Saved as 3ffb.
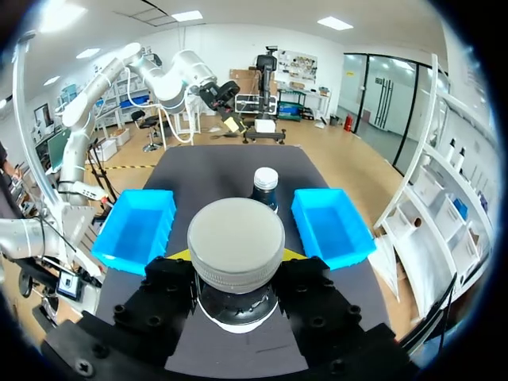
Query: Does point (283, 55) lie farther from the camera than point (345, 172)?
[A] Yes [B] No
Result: [A] Yes
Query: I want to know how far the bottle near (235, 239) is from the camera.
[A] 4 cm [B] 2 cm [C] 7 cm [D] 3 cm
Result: [C] 7 cm
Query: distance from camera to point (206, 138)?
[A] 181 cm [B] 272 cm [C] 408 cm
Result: [B] 272 cm
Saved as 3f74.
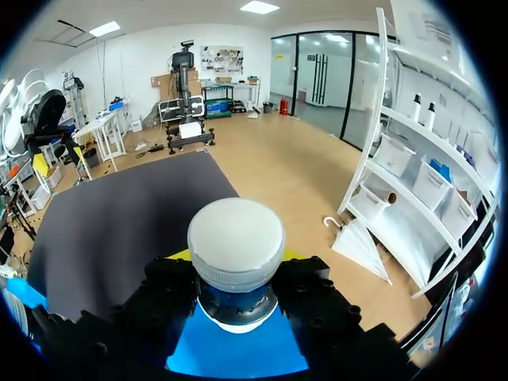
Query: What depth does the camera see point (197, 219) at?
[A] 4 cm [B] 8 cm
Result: [B] 8 cm
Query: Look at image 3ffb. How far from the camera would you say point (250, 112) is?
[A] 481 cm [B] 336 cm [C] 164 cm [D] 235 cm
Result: [B] 336 cm
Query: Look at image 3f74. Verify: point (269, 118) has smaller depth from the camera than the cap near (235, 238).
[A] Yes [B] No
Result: [B] No
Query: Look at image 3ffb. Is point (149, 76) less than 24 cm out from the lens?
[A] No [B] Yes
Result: [A] No
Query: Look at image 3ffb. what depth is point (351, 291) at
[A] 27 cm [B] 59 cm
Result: [A] 27 cm
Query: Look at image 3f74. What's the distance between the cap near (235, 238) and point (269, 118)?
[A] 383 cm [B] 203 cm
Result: [A] 383 cm
